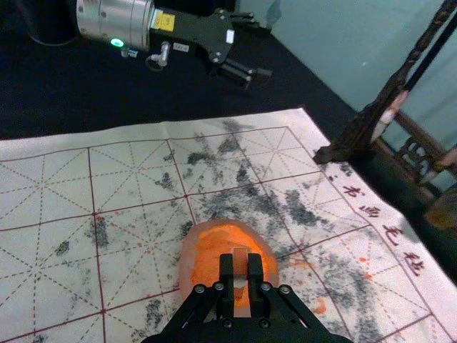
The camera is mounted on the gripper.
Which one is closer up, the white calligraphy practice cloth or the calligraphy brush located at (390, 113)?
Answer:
The nearer one is the white calligraphy practice cloth.
